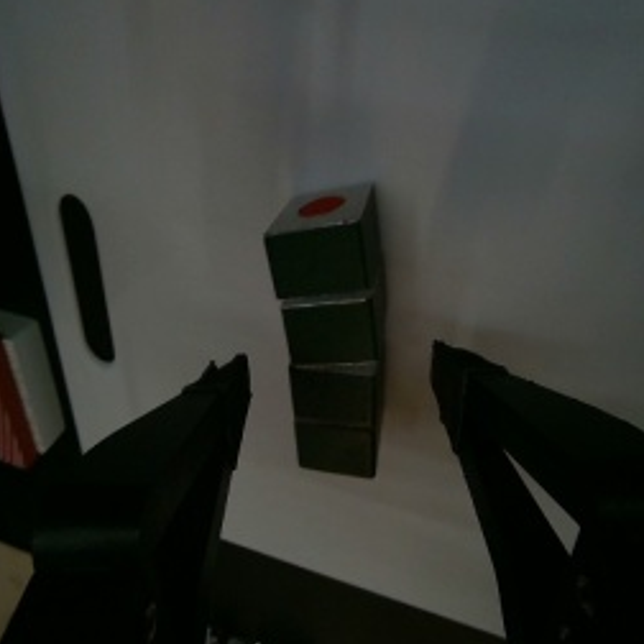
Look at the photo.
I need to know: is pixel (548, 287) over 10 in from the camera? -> no
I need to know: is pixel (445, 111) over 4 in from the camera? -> yes
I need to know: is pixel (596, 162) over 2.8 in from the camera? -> yes
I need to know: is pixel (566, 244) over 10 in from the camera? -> no
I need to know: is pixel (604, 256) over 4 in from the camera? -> yes
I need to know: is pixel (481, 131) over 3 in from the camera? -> yes
